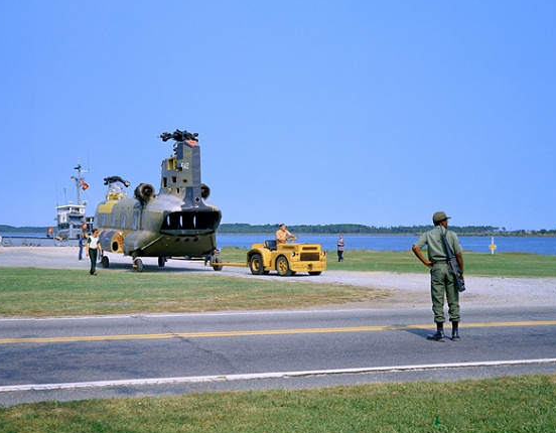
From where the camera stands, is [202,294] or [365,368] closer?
[365,368]

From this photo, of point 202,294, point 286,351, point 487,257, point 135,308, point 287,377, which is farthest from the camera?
point 487,257

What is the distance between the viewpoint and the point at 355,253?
59989 mm

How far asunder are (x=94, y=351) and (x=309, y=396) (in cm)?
424

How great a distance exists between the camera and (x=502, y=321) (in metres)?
14.5

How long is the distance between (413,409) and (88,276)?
70.2ft

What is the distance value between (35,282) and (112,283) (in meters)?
2.45

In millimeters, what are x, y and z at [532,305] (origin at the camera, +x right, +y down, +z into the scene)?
(6072, 2129, 17802)

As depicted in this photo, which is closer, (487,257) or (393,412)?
(393,412)

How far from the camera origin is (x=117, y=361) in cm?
990

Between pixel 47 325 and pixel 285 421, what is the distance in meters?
8.13

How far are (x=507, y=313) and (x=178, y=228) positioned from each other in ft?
58.3

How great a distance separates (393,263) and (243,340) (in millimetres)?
30836

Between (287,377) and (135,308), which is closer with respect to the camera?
(287,377)

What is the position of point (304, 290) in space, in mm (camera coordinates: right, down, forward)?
(747, 2079, 20772)

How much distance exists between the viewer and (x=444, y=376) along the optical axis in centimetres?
912

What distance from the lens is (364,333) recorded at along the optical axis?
12.7 meters

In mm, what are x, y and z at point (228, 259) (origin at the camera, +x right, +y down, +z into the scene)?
(-3015, 2588, 44544)

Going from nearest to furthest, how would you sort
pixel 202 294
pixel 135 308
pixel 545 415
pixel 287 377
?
1. pixel 545 415
2. pixel 287 377
3. pixel 135 308
4. pixel 202 294

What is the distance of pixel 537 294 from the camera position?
2042 cm

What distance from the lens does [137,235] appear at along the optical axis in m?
31.4

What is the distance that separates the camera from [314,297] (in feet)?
62.4

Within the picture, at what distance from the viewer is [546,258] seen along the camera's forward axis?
170 ft
